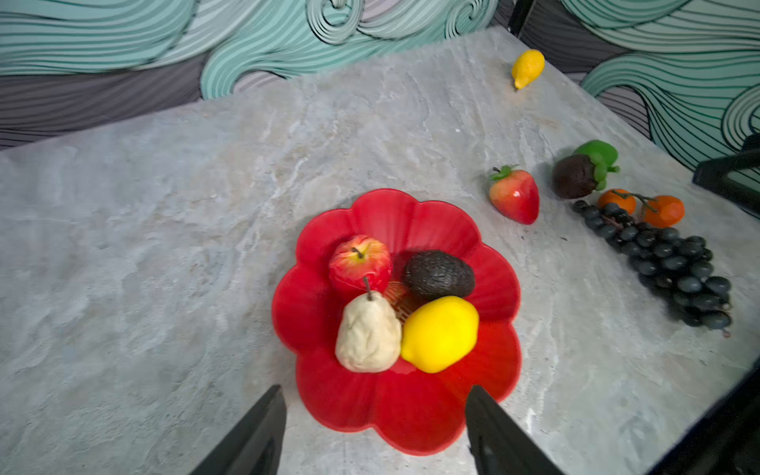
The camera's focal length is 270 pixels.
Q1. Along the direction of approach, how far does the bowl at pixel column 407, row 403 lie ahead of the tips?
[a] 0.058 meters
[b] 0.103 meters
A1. [b]

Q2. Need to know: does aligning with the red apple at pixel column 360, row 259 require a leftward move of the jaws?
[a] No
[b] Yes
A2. [b]

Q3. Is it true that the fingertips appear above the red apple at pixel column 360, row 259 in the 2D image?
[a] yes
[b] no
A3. [b]

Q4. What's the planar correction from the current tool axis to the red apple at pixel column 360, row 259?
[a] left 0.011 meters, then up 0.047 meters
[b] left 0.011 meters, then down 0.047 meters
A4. [b]

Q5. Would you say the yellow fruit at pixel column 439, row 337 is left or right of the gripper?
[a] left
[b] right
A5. [b]

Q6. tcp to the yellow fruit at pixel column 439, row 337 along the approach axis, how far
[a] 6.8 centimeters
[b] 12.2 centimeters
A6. [b]

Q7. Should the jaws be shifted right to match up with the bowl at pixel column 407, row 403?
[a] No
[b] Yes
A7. [b]

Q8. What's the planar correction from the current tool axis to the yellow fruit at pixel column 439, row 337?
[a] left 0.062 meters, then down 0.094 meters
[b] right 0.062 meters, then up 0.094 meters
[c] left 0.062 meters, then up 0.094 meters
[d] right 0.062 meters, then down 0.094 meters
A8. [d]

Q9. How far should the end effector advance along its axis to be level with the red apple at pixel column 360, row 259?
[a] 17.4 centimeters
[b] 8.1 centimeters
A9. [a]

